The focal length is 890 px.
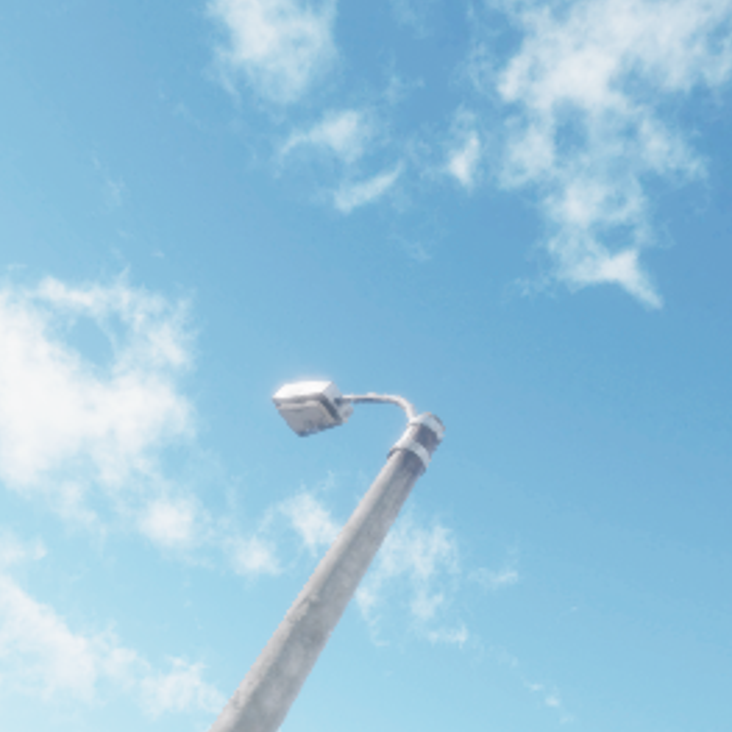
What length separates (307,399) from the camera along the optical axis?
834 centimetres

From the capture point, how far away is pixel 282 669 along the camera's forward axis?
4.73m

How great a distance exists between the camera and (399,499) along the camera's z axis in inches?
231

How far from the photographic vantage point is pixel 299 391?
27.9ft
